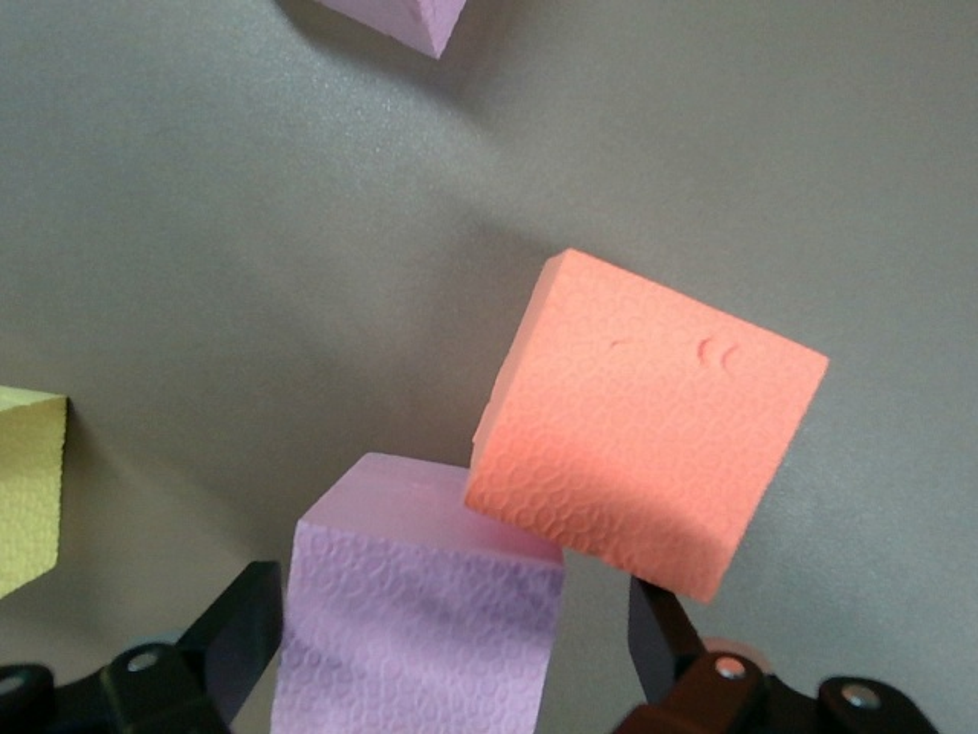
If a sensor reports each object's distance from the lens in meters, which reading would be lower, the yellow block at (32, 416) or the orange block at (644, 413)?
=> the orange block
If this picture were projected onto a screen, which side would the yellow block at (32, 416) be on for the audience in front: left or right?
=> left
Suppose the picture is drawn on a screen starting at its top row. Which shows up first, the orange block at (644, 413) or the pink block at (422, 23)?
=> the pink block
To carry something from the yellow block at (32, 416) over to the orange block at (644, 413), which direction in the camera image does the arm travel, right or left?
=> right
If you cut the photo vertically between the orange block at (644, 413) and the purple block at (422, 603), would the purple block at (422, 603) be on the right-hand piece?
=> no
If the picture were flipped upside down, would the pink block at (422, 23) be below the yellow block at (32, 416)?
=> yes
